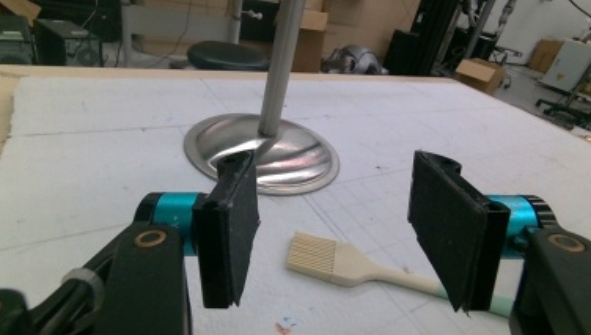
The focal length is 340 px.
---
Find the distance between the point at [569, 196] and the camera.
around 15.0 inches
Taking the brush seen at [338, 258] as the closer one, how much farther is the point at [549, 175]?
around 7.7 inches
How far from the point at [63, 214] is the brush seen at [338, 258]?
around 7.1 inches
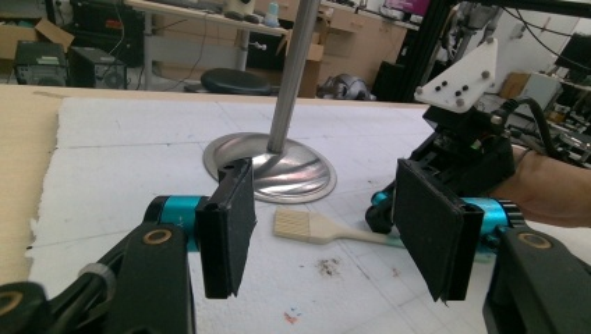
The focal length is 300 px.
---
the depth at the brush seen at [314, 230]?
around 10.3 inches
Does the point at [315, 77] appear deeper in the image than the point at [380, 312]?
yes
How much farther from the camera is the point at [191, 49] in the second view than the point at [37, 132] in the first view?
64.3 inches
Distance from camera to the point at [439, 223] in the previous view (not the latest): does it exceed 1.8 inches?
yes
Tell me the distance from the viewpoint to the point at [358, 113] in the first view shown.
around 18.5 inches
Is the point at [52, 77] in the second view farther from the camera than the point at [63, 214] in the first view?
yes
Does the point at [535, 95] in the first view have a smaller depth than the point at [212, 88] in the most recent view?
no
